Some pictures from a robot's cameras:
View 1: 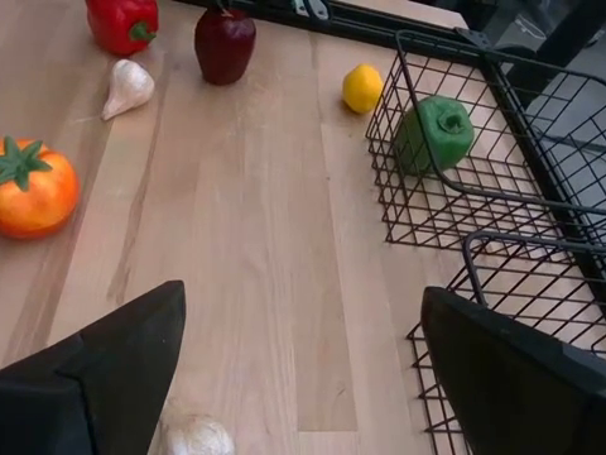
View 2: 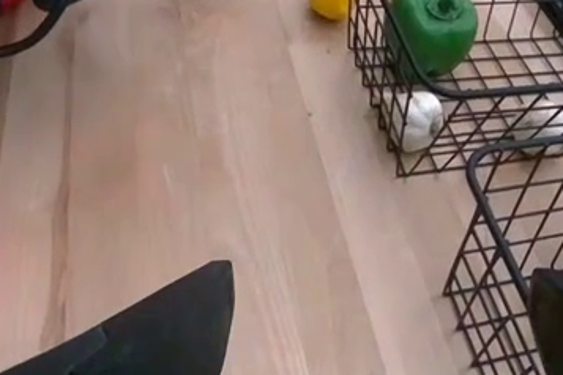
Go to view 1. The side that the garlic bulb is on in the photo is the left.
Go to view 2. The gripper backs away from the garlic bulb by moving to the left.
